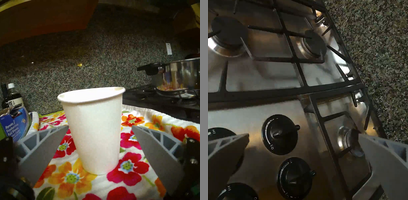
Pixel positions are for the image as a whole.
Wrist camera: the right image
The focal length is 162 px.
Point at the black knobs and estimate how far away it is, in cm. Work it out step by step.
Position in the image: (280, 134)
Endpoints: (276, 154), (283, 115)
Span in pixels = √((283 − 276)² + (154 − 115)²) = 40 px
True span ≈ 6.7 cm
Distance from the camera = focal length × true span ÷ span in pixels = 162 × 6.7 ÷ 40 = 27.1 cm
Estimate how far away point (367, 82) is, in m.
0.546
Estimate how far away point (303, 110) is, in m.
0.325
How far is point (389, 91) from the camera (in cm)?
49.3
